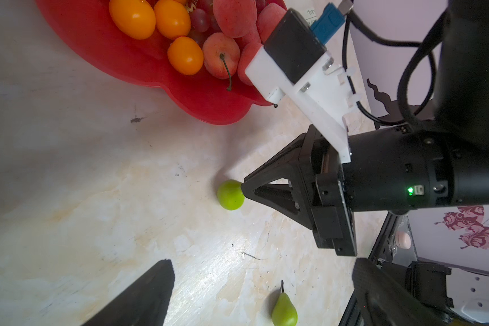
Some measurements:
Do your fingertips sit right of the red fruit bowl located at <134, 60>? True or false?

true

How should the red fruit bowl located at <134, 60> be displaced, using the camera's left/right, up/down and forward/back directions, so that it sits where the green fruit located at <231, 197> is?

72 millimeters to the right, then 112 millimeters down, then 48 millimeters forward

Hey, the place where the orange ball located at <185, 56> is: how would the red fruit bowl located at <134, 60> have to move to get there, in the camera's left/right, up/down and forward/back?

32 millimeters to the right, then 17 millimeters up, then 26 millimeters forward

